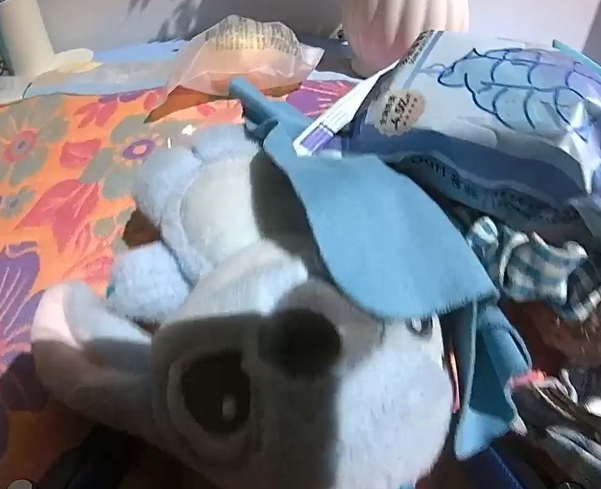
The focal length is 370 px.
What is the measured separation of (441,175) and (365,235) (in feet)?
0.156

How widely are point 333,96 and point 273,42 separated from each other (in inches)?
2.04

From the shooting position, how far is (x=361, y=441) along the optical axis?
0.060 metres

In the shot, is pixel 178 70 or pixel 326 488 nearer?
pixel 326 488

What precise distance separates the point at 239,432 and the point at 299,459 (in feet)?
0.040

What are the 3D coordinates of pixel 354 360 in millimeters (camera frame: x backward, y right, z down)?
(-63, 10, 20)

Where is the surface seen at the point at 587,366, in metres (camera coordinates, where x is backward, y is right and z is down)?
(-0.104, 0.108, 0.040)

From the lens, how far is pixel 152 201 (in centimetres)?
11.6

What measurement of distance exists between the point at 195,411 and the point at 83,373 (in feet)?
0.136

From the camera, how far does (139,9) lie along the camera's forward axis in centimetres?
32.2

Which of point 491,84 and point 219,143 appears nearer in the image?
point 491,84

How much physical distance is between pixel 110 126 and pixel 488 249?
8.60 inches

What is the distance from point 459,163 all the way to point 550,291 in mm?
43

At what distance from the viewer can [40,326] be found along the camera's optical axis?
0.333ft

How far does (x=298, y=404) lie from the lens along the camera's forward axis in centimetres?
6.0

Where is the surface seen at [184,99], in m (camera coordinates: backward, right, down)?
(-0.210, -0.069, -0.091)

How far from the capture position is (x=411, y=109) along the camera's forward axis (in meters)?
0.104

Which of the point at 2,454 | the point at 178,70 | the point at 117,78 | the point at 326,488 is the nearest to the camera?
the point at 326,488

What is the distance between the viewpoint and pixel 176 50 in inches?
12.78

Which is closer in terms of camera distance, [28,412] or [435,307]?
[435,307]

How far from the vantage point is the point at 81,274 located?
0.443ft

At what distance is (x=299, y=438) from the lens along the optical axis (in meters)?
0.059

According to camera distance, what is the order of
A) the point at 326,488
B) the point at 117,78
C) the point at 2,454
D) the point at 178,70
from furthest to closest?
1. the point at 117,78
2. the point at 178,70
3. the point at 2,454
4. the point at 326,488
